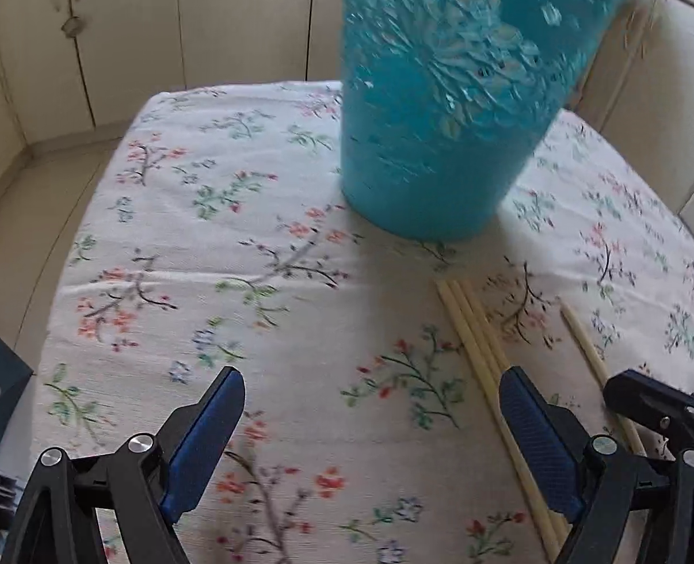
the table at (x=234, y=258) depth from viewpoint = 16.9 centimeters.
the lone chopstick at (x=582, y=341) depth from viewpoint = 15.2 centimeters.
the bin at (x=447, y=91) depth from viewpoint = 11.5 centimeters.
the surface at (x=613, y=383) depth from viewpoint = 12.8 centimeters.
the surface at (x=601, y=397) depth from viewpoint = 13.6 centimeters.
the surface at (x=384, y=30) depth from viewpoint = 11.0 centimeters.
